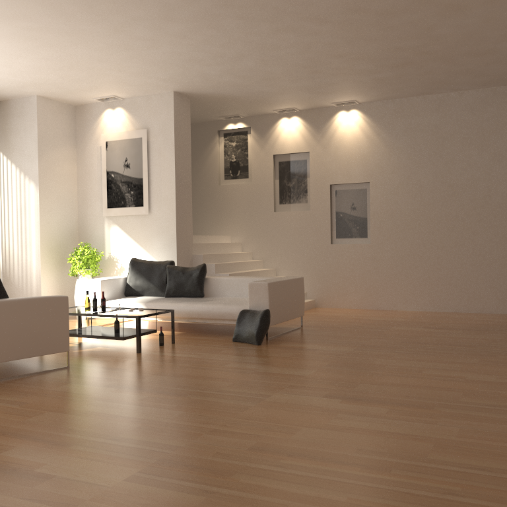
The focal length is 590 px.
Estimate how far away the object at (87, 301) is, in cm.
736.0
